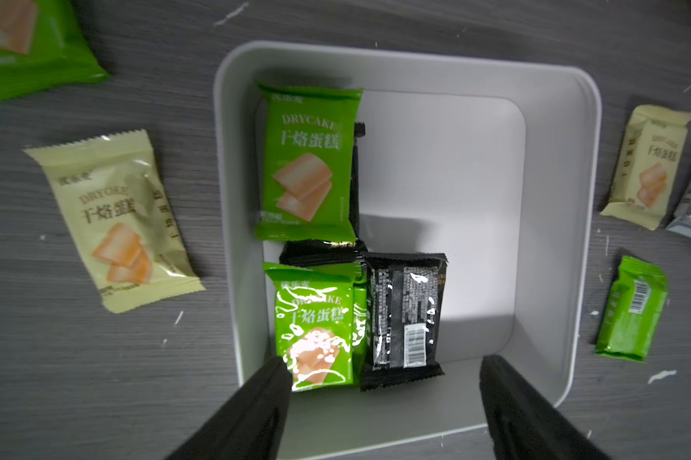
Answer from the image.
Determine which of the pale yellow packet at pixel 102,173 and the black cookie packet at pixel 406,277 is closer to the gripper's fingertips and name it.
1) the pale yellow packet 2) the black cookie packet
2
which is closer to the gripper fingertips, the green packet at pixel 639,290 or the storage box at pixel 478,146?
1) the storage box 2) the green packet
1
